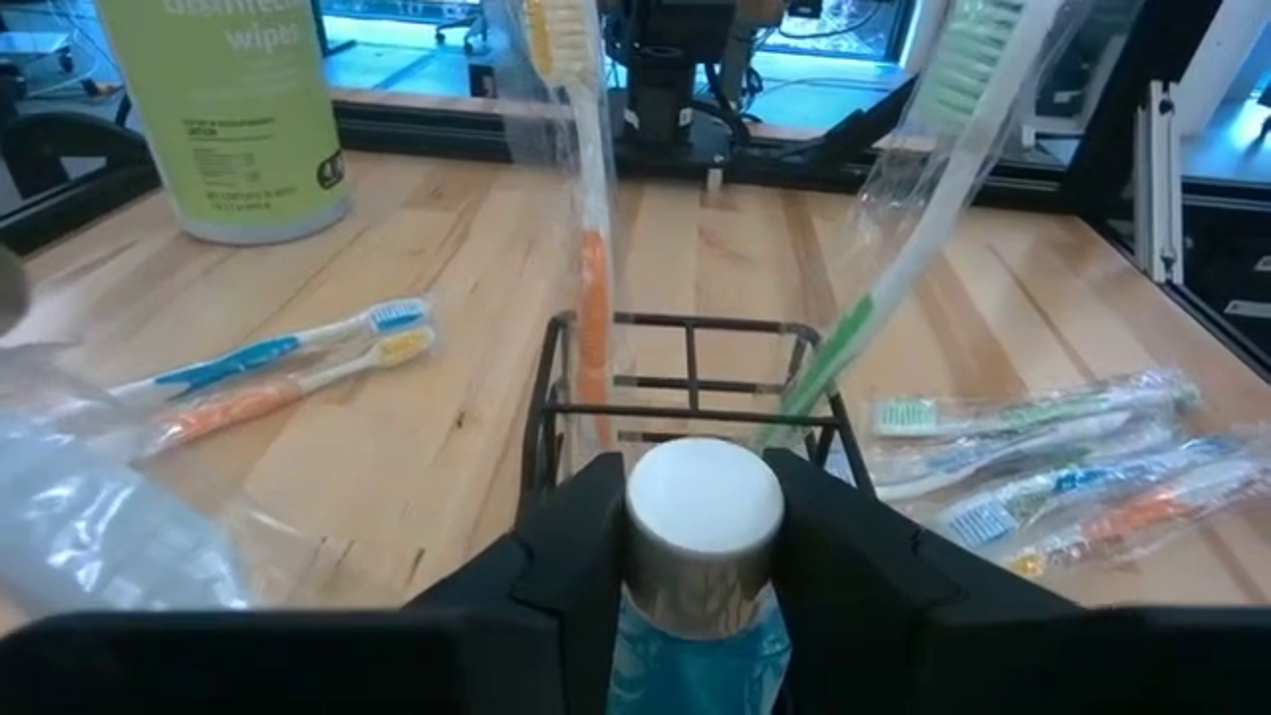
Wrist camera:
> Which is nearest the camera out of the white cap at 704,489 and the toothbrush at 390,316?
white cap
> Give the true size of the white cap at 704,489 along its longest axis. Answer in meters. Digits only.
0.028
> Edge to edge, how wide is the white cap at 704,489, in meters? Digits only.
0.019
